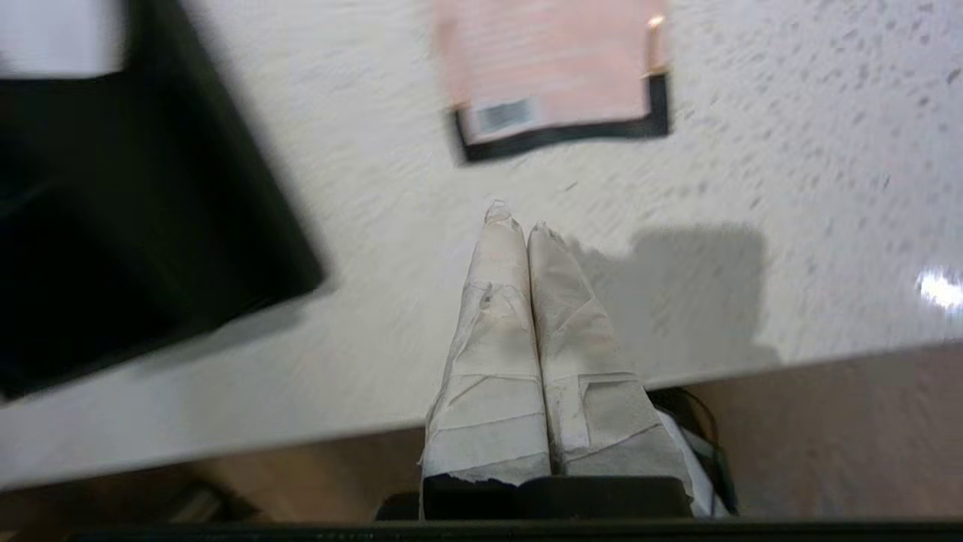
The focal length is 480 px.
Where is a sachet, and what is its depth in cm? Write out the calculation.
Pixel: (554, 82)
Edge pixels: (443, 82), (668, 76)
Apparent size = sqrt((668 - 443)^2 + (82 - 76)^2) = 225 px
Real size: about 8.3 cm
Depth = focal length * real size / apparent size = 480 * 8.3 / 225 = 17.7 cm
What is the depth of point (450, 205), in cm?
20.6
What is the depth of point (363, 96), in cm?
20.0
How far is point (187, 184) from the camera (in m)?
0.223
